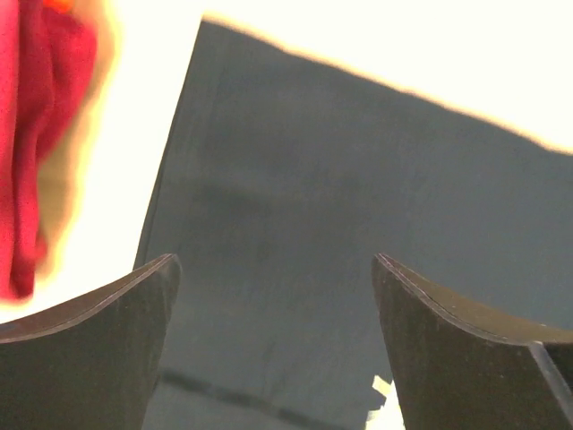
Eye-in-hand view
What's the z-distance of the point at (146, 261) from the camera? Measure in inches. 9.9 in
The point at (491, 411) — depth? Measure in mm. 64 mm
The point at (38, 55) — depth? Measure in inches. 6.7 in
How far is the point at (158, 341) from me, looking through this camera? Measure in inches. 4.9 in
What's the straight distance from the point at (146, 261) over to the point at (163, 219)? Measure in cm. 3.4 cm
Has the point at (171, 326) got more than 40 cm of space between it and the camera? nope
